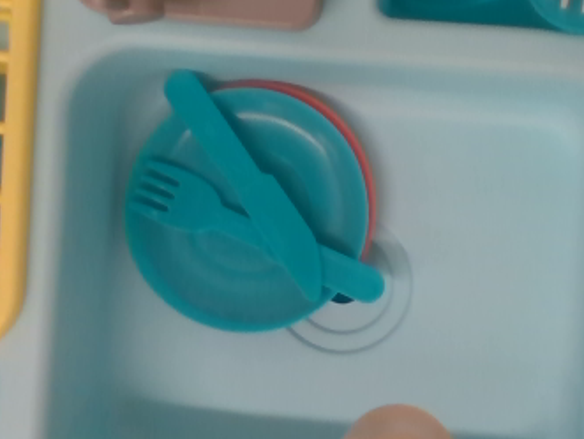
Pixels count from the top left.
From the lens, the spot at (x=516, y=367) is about 43.6 cm away.
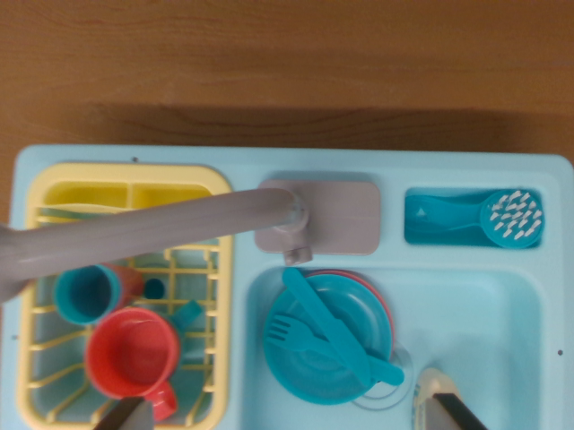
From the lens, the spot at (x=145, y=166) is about 37.6 cm away.
